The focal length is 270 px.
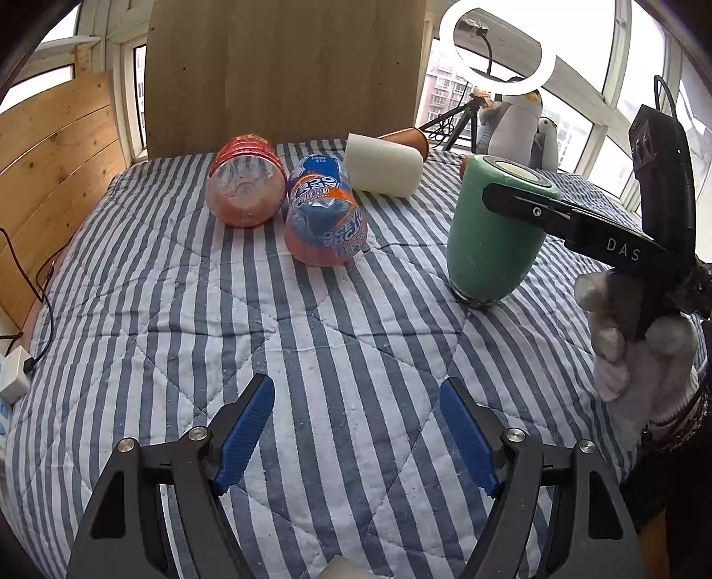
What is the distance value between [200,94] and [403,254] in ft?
1.567

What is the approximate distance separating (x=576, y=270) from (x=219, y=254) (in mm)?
448

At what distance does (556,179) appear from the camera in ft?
1.923

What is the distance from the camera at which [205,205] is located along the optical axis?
0.282 m

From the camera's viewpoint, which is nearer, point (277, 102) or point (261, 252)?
point (261, 252)

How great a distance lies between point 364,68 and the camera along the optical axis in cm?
38.1

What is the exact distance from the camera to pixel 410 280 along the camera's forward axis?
23.5 centimetres

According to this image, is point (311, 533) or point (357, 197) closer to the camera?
point (311, 533)

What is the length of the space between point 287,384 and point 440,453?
0.337 ft

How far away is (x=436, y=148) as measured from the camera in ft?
1.847

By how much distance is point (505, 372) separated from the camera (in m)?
0.182

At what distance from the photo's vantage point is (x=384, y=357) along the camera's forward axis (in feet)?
0.597

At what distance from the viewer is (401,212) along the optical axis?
1.033ft

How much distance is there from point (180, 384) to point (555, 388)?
0.914ft

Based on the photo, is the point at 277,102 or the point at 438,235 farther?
the point at 277,102

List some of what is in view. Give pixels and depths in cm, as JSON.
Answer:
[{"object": "striped quilt", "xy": [312, 356], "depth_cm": 17.5}]

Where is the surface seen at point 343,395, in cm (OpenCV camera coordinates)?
(-0.9, 5.5, 16.0)

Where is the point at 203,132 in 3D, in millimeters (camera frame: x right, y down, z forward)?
(-289, -321, 381)
